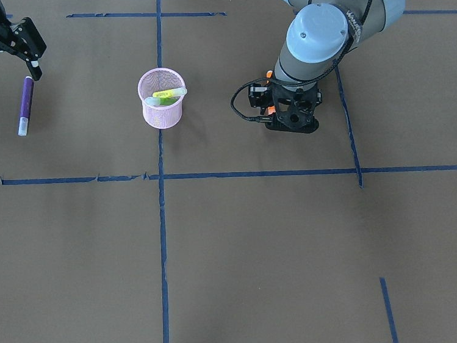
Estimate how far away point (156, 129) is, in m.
0.877
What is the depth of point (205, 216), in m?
0.809
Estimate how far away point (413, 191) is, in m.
0.846
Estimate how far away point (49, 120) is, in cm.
87.6
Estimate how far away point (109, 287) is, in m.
0.748
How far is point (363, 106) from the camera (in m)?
0.920
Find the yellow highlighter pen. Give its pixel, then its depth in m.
(166, 94), 0.836 m
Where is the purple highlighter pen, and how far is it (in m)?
(27, 97), 0.881 m
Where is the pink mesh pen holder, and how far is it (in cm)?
(154, 80), 85.7 cm
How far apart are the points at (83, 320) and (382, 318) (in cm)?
52.3
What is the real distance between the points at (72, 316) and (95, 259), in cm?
9.9
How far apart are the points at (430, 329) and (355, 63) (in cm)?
55.0
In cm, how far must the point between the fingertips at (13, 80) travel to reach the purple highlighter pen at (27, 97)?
17.2
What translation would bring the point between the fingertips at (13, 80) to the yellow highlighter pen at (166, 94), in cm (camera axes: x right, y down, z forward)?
25.3, 1.5, 12.1
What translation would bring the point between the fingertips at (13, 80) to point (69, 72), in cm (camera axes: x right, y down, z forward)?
3.6, -4.0, 20.8
